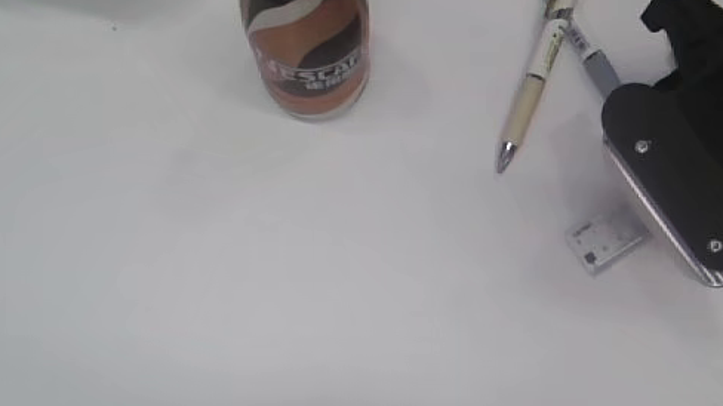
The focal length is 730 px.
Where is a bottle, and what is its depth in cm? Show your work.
Location: (305, 11)
Endpoints: (248, 33), (368, 33)
Span in pixels = 368 - 248 = 120 px
True span ≈ 5.3 cm
Depth = focal length · true span / span in pixels = 730 · 5.3 / 120 = 32.2 cm
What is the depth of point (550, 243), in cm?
40.1
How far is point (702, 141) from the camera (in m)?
0.272
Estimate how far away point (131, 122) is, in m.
0.394
